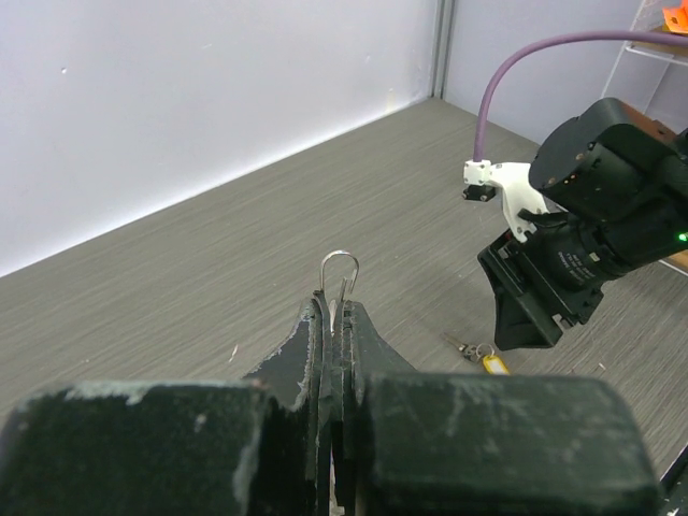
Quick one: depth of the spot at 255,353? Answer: 0.495m.
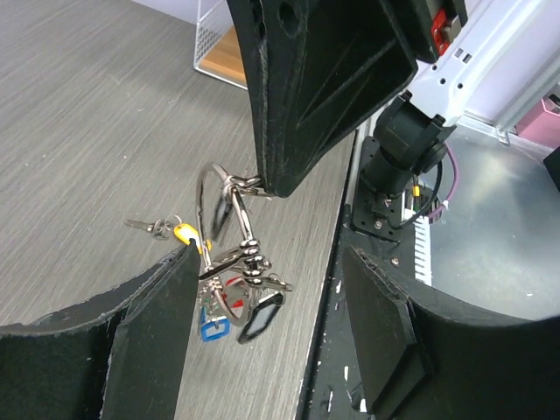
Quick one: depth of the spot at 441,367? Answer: 0.064m.
